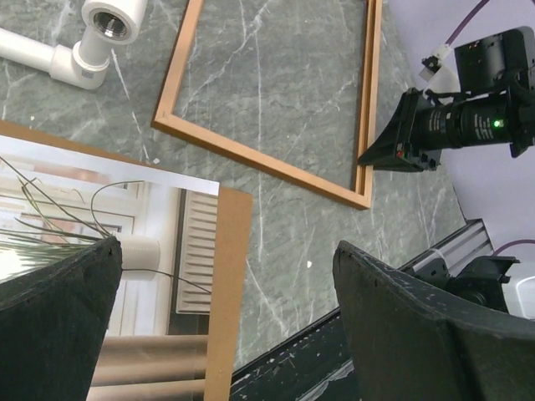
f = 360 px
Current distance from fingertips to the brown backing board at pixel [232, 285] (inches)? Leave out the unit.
10.9
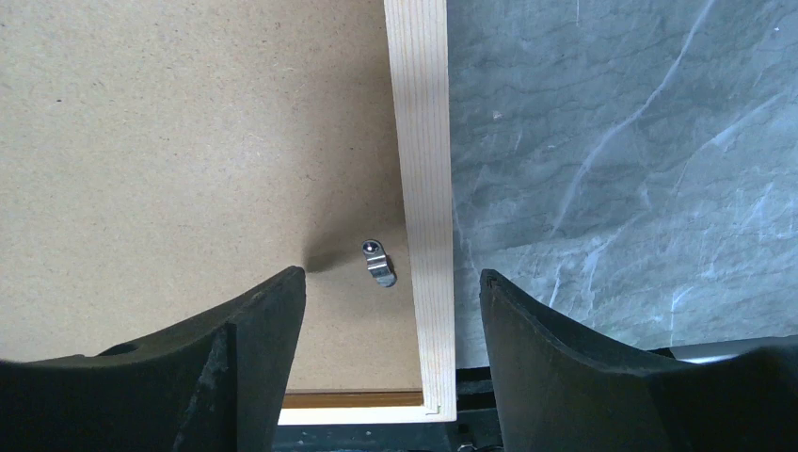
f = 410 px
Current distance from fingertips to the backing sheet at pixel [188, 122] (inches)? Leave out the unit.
3.3
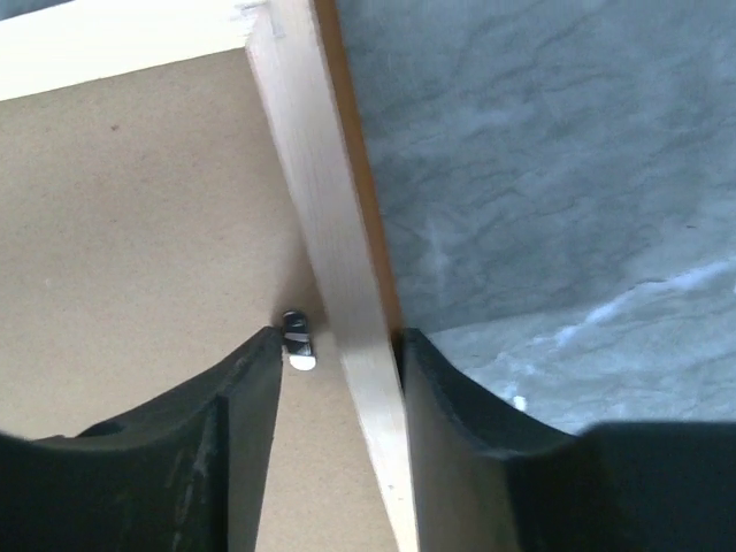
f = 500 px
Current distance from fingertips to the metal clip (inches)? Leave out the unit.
0.6
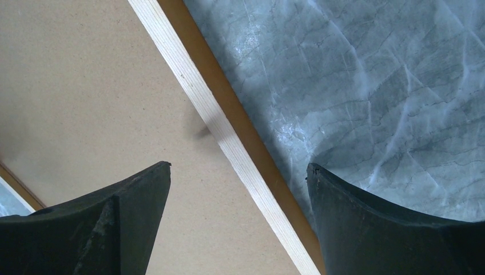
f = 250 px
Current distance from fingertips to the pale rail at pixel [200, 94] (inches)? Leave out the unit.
1.9
